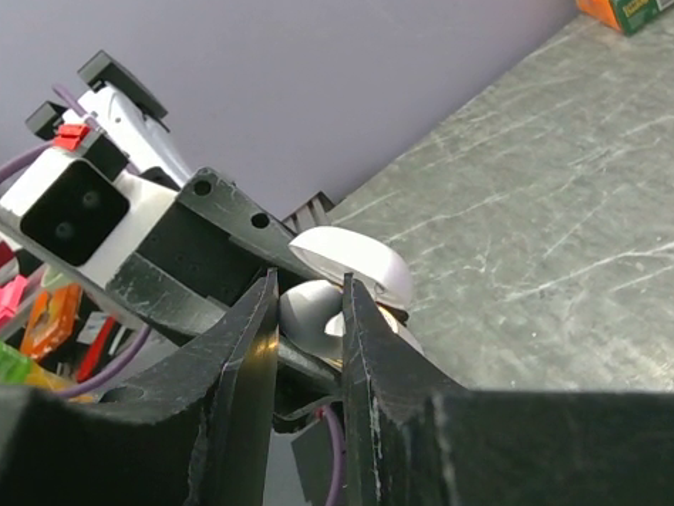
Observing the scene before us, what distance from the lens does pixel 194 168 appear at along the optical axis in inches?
28.93

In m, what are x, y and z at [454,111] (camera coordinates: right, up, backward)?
(0.164, 0.199, -0.777)

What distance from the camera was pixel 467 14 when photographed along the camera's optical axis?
0.71 meters

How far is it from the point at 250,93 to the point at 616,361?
509 mm

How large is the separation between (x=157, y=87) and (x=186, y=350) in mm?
643

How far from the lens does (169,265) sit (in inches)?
10.04

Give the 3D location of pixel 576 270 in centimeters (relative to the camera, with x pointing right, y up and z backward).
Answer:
(20.5, -1.5, -48.1)

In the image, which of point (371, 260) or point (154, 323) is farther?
point (154, 323)

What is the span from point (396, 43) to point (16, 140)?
0.49 metres

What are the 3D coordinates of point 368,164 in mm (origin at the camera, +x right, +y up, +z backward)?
(45, 127, -792)

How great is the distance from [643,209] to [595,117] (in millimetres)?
146

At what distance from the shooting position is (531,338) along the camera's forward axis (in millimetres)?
467

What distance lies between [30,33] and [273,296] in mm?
629

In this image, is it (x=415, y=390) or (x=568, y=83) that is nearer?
(x=415, y=390)

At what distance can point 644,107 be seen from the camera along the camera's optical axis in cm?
54.5

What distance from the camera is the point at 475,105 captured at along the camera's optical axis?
28.28 inches

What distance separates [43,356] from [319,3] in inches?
27.52

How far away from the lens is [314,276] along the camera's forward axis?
0.709ft

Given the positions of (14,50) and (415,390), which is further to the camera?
(14,50)

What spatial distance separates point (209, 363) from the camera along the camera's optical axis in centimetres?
9.1

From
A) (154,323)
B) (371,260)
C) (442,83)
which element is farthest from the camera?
(442,83)

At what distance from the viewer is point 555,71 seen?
26.11 inches

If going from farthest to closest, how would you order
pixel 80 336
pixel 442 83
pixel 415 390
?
pixel 80 336 > pixel 442 83 > pixel 415 390
